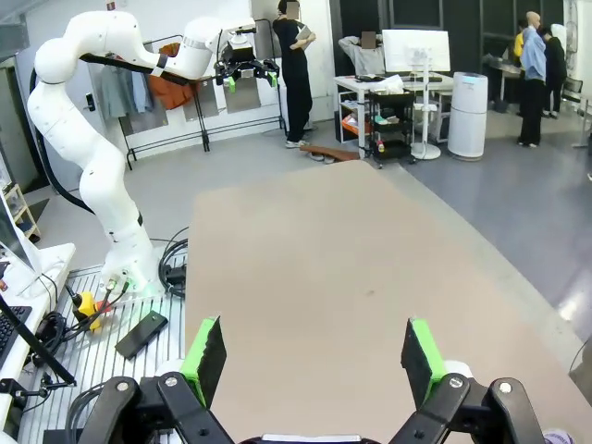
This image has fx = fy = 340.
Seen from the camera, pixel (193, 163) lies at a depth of 12 feet.
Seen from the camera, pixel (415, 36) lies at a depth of 9 feet.
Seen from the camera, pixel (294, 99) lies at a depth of 11 feet.
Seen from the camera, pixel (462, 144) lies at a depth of 10 feet.
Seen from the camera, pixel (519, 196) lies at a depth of 8 feet.
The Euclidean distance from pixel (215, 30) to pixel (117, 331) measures 3 feet.
